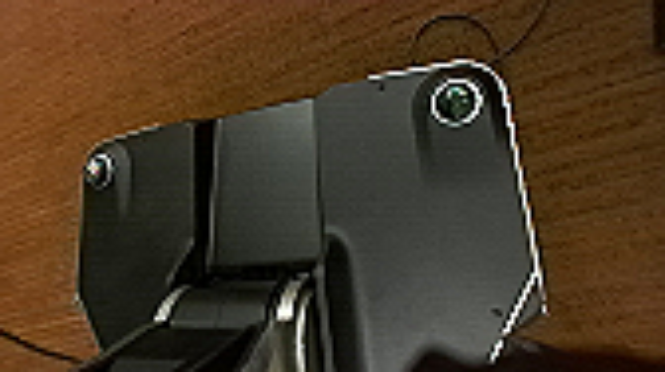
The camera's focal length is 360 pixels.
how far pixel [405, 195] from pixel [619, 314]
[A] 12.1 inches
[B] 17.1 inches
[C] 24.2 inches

B

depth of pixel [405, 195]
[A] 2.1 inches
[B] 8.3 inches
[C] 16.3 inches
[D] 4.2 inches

C

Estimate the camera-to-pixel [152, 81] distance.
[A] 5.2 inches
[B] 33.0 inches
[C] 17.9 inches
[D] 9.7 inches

B

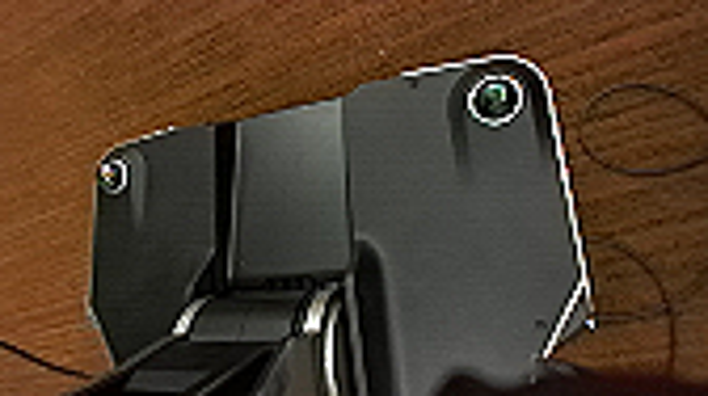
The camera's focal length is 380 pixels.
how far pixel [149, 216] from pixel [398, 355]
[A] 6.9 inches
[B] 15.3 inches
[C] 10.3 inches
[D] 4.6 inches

B

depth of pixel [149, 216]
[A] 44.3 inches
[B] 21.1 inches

B

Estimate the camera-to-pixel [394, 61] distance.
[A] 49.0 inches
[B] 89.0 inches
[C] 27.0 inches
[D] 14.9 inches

C

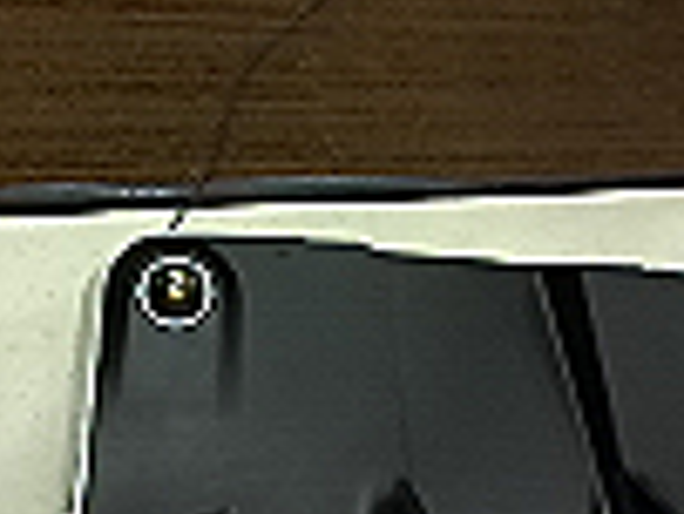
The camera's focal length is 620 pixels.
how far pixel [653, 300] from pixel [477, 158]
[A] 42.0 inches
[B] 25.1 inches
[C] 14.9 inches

C

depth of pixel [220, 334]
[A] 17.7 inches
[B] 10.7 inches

A

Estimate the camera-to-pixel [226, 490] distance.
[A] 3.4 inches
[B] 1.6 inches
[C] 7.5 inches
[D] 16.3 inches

D

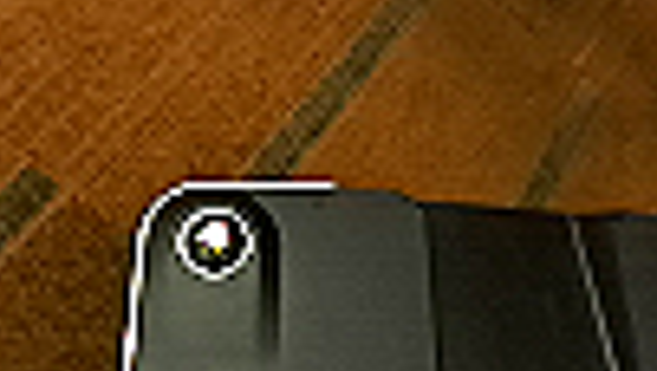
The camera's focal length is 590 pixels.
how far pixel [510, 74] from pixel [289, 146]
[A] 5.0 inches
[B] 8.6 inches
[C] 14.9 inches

C

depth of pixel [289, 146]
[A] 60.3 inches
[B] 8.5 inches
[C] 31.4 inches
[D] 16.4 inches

C

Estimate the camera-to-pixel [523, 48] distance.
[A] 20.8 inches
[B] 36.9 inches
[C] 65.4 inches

B

